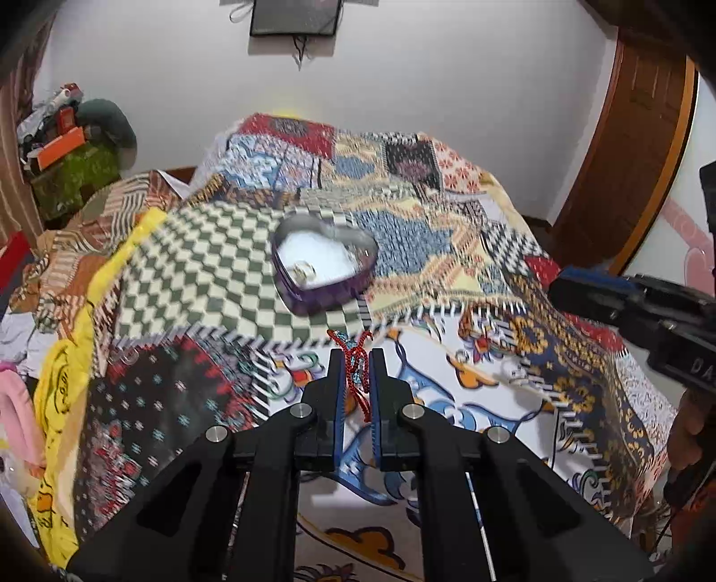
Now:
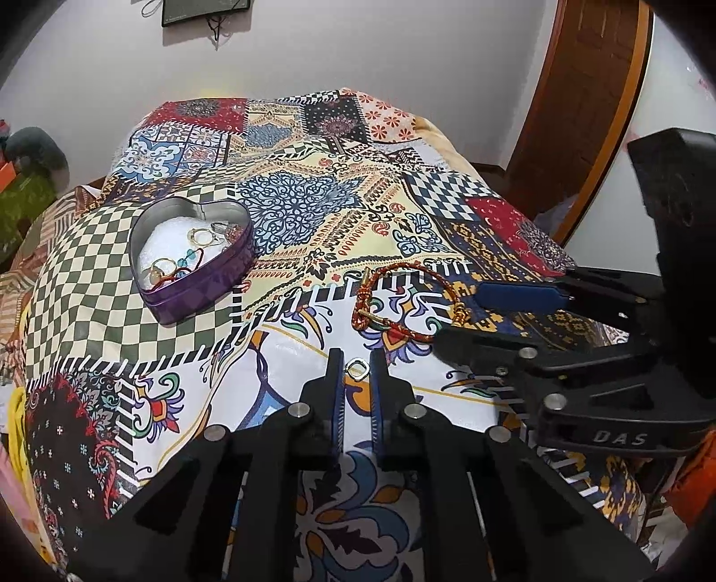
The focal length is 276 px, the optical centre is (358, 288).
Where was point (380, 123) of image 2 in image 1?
[452, 173]
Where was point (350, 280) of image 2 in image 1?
[453, 304]
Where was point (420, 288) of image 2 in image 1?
[495, 317]
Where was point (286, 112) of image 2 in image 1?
[369, 147]
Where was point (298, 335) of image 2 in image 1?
[425, 333]
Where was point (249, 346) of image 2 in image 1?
[387, 338]
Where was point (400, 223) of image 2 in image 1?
[481, 270]
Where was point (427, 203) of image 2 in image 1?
[496, 257]
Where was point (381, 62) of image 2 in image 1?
[450, 108]
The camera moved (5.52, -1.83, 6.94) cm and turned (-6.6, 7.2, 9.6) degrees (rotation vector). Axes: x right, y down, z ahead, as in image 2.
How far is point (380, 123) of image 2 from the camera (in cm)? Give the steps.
Match in image 1: (452, 173)
Lens distortion: too large to triangulate
Estimated depth ≈ 58.0 cm
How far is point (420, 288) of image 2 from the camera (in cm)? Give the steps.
Match in image 1: (495, 317)
Lens distortion: too large to triangulate
Estimated depth ≈ 16.5 cm
